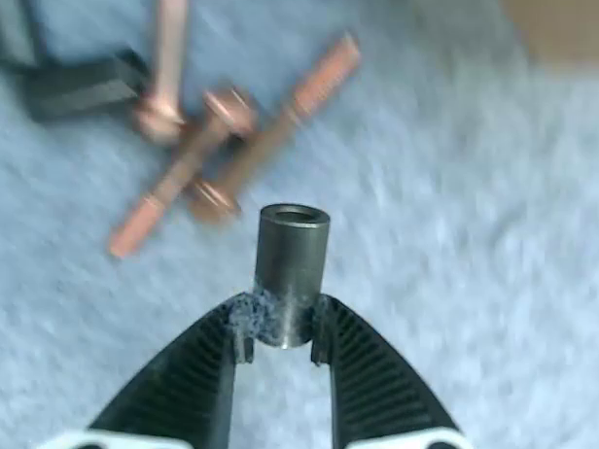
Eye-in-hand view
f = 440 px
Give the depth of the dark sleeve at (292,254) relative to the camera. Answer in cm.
About 10 cm.
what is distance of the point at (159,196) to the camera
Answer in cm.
Looks like 15 cm.
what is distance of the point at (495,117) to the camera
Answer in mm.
That's 144 mm.
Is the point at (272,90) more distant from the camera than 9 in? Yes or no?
no
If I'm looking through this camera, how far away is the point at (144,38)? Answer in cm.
About 14 cm from the camera.
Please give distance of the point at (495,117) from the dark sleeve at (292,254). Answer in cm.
About 9 cm.
